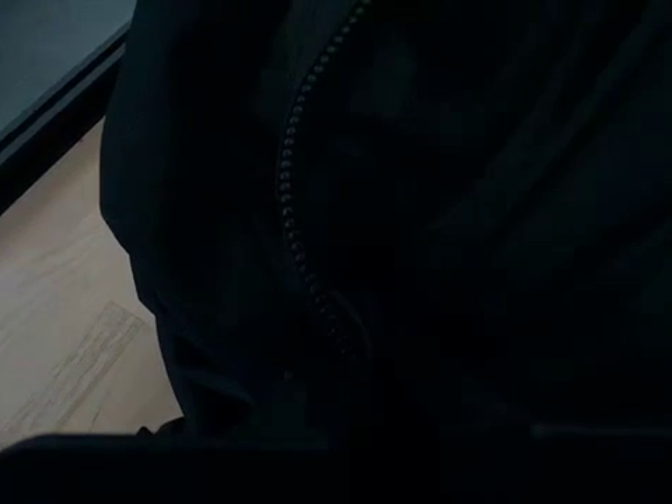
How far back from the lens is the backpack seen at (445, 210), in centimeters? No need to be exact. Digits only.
13
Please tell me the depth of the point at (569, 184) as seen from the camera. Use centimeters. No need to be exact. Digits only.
13
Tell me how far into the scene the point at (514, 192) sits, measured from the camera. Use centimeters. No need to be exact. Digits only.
13
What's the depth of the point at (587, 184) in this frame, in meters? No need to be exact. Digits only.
0.13
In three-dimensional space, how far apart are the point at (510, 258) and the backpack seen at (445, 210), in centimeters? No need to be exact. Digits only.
2
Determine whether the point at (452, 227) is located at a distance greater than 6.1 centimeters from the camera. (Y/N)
Y.
